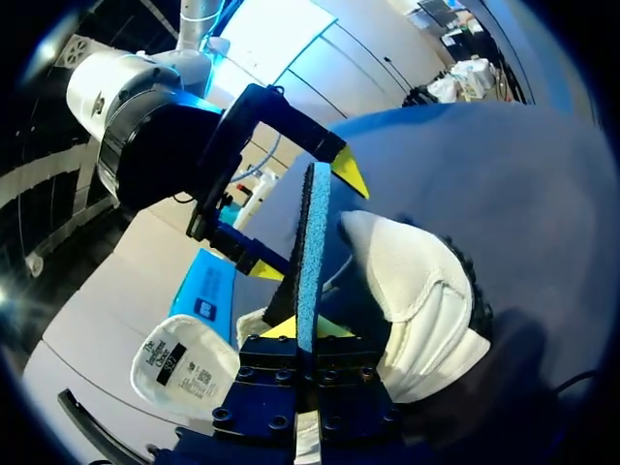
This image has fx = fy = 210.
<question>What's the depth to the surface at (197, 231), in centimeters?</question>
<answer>15.1 cm</answer>
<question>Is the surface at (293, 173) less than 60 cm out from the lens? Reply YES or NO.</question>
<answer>NO</answer>
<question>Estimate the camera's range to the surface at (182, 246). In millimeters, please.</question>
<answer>2298 mm</answer>
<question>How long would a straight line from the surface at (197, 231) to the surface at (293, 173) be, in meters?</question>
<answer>0.665 m</answer>
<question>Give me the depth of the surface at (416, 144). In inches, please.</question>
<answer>10.3 in</answer>
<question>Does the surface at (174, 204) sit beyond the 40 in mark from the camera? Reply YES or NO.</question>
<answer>YES</answer>
